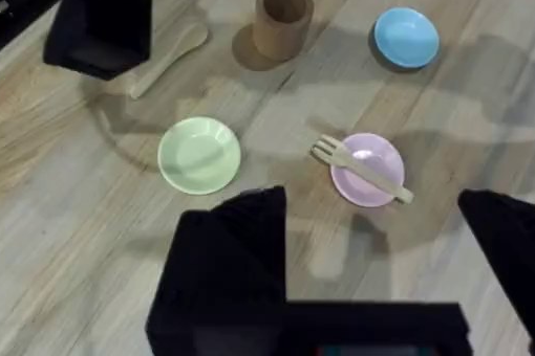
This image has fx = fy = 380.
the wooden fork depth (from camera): 39 centimetres
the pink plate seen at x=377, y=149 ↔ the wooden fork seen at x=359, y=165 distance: 3 centimetres
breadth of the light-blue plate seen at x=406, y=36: 9 centimetres
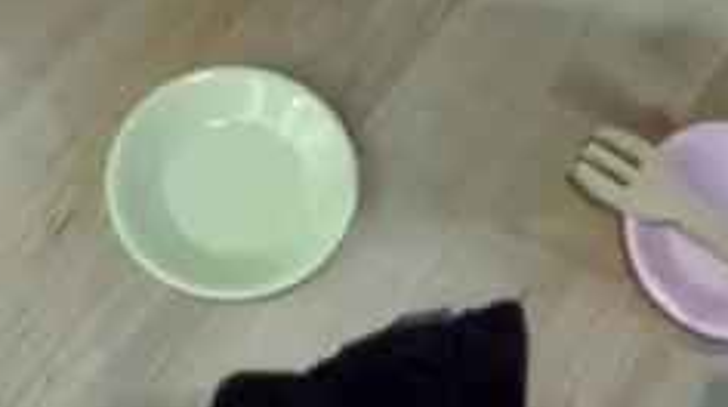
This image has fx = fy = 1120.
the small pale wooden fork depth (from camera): 39 centimetres
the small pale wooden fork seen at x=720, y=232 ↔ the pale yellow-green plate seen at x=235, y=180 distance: 16 centimetres
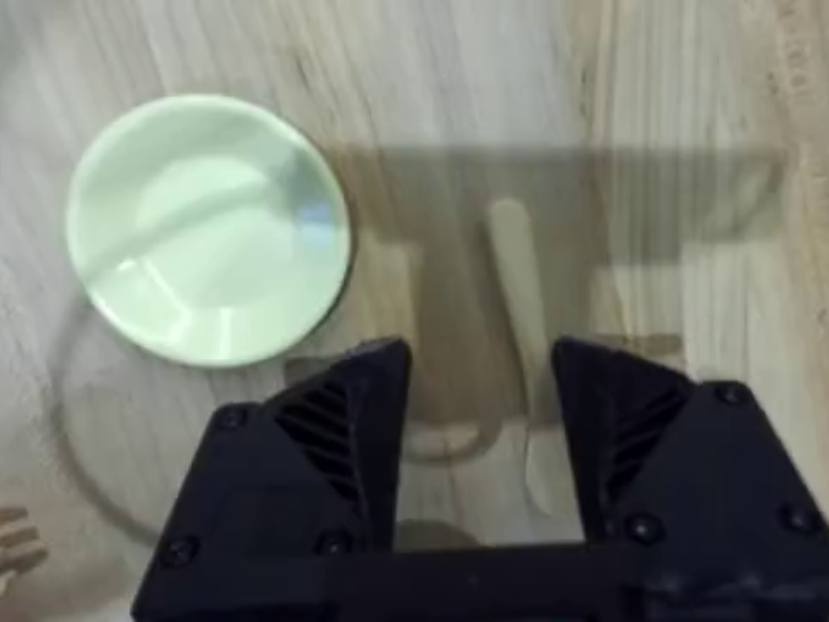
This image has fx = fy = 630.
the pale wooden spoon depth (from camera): 21 centimetres
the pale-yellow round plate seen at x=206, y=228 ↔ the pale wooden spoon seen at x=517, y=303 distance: 10 centimetres
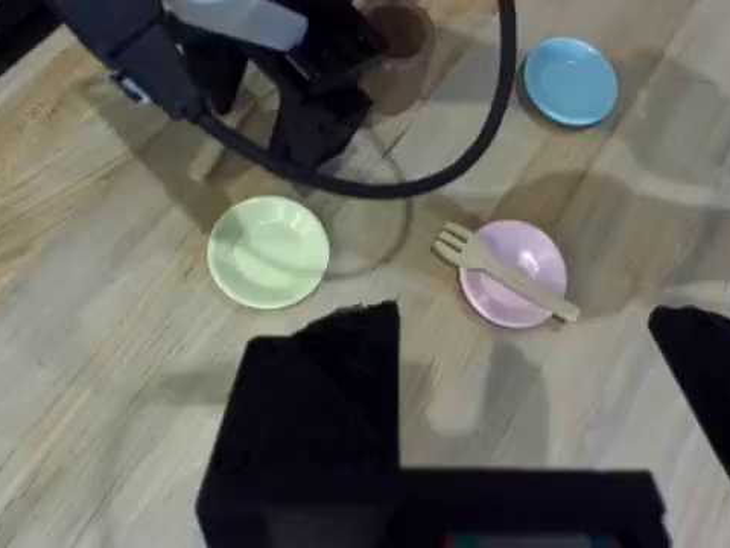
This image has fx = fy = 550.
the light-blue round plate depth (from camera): 45 centimetres
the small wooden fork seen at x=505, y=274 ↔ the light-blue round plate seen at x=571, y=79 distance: 18 centimetres
